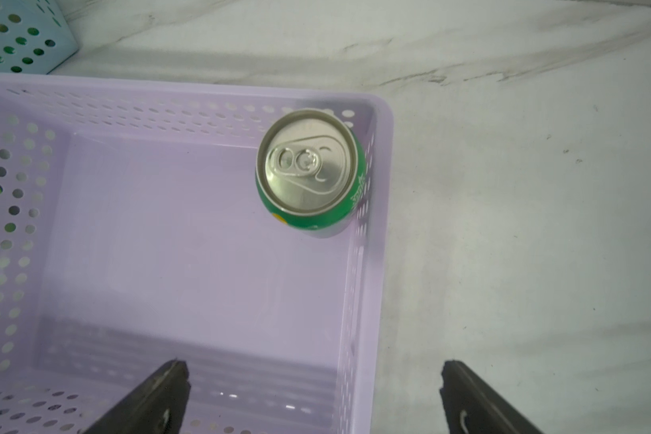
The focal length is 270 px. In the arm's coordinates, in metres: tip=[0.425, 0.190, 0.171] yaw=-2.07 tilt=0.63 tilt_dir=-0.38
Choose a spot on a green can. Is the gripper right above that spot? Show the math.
Green can: pixel (310, 160)
Going straight down, the gripper lands at: (330, 311)
Offset right in the image: about -0.007 m
Offset up in the image: about 0.087 m
Image right, in the arm's axes = (cos(yaw), sin(yaw)) = (cos(-2.07), sin(-2.07)) = (-0.479, -0.878)
Image up, in the arm's axes = (-sin(yaw), cos(yaw)) = (0.878, -0.479)
Move = offset right * image right + offset up * image up = -0.007 * (-0.479, -0.878) + 0.087 * (0.878, -0.479) = (0.080, -0.036) m
Target = tip + move = (0.425, 0.190) + (0.080, -0.036) = (0.505, 0.154) m
Length of the move = sqrt(0.080^2 + (-0.036)^2) = 0.088 m
Lined up (within 0.02 m)? 0.088 >= 0.02, so no
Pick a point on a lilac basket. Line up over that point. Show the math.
Lilac basket: pixel (145, 266)
Going straight down, the gripper lands at: (330, 311)
Offset right in the image: about -0.183 m
Offset up in the image: about 0.036 m
Image right, in the arm's axes = (cos(yaw), sin(yaw)) = (cos(-2.07), sin(-2.07)) = (-0.479, -0.878)
Image up, in the arm's axes = (-sin(yaw), cos(yaw)) = (0.878, -0.479)
Move = offset right * image right + offset up * image up = -0.183 * (-0.479, -0.878) + 0.036 * (0.878, -0.479) = (0.119, 0.143) m
Target = tip + move = (0.425, 0.190) + (0.119, 0.143) = (0.544, 0.333) m
Length of the move = sqrt(0.119^2 + 0.143^2) = 0.186 m
Lined up already (within 0.02 m)? 0.186 >= 0.02, so no
